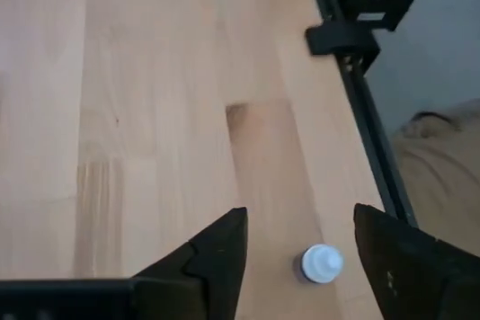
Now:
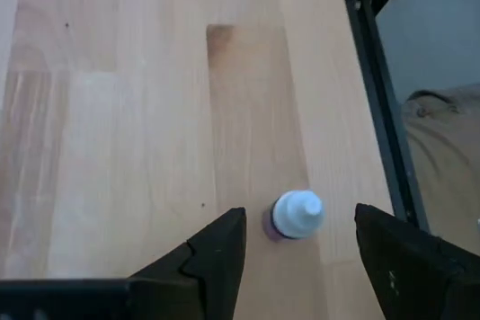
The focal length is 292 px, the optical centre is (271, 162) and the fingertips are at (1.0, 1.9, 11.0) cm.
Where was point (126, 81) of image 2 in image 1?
[165, 162]
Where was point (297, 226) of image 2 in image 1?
[321, 273]
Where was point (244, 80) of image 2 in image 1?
[261, 149]
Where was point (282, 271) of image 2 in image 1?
[310, 309]
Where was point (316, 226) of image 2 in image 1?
[333, 275]
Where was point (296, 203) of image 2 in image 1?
[320, 258]
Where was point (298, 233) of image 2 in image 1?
[322, 279]
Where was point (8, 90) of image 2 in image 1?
[79, 179]
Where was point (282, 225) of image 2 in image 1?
[309, 272]
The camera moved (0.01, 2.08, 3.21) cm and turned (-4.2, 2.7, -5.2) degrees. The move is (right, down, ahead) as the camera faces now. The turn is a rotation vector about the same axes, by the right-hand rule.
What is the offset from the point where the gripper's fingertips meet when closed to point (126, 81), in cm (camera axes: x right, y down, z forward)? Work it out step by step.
In image 1: (165, 162)
Lens distortion: small
Corrected for the turn = (165, 162) rotated by (4.2, -2.7, 5.2) degrees = (150, 130)
Shift in y = 130 - 81 = 49 px
Pixels from centre = 130 - 162 = -32 px
Depth = (focal length × move down - pixels from centre × move ahead) / shift = (292 × 2.08 - (-32) × 3.21) / 49 = (607.36 - (-102.72)) / 49 = 710.08 / 49 = 14.5 cm
Right of the camera = (x - centre x) × depth / focal length = (126 - 271) × 14.5 / 292 = -7.2 cm
Down from the camera = (y - centre y) × depth / focal length = (81 - 162) × 14.5 / 292 = -4.0 cm
From the fingertips = (right, down, depth) - fingertips = (-7.2, -4.0, 14.5) - (1.0, 1.9, 11.0) = (-8.2, -5.9, 3.5) cm
Between the fingers? no
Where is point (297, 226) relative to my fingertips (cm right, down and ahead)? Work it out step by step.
In image 1: (321, 273)
Lens distortion: small, but the shift is too small to rely on once the turn is undone
Depth ≈ 10.8 cm
Right of the camera = (x - centre x) × depth / focal length = (297 - 271) × 10.8 / 292 = 1.0 cm
Down from the camera = (y - centre y) × depth / focal length = (226 - 162) × 10.8 / 292 = 2.4 cm
From the fingertips = (right, down, depth) - fingertips = (1.0, 2.4, 10.8) - (1.0, 1.9, 11.0) = (0.0, 0.5, -0.2) cm
Between the fingers? yes
